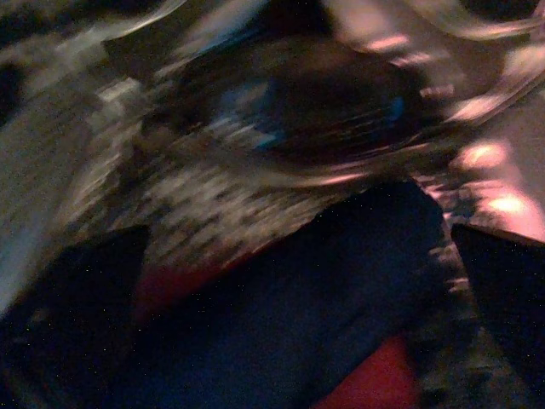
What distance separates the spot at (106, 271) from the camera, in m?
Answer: 0.074
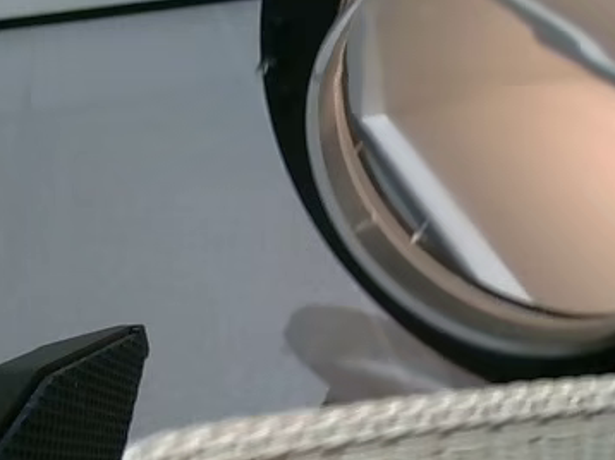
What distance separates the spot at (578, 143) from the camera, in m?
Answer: 0.357
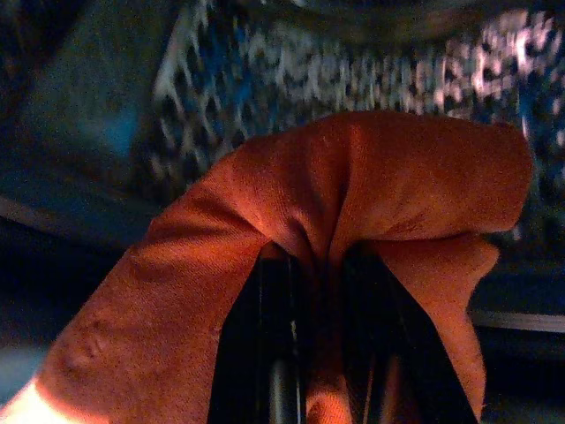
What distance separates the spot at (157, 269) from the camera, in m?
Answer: 0.102
